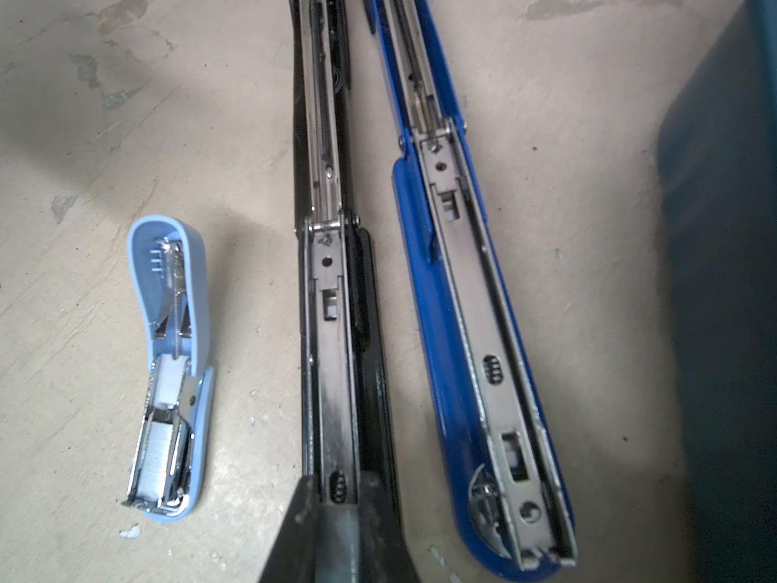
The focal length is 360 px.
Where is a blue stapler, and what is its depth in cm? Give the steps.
Position in the image: (167, 255)
Edge pixels: (168, 521), (171, 218)
Size in pixels = sqrt((171 - 168)**2 + (521 - 218)**2) = 303 px
True size ~ 11.0 cm
Depth = focal length * true size / size in pixels = 360 * 11.0 / 303 = 13.1 cm
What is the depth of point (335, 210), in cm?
13.9
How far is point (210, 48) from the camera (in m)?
0.213
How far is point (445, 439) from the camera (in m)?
0.126
